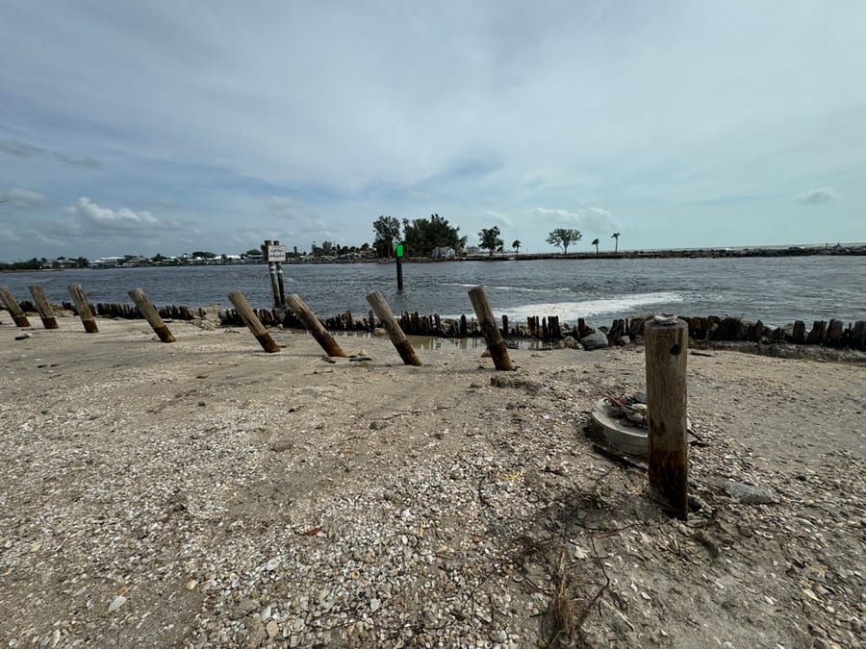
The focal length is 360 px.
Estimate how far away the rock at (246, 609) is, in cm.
243.8
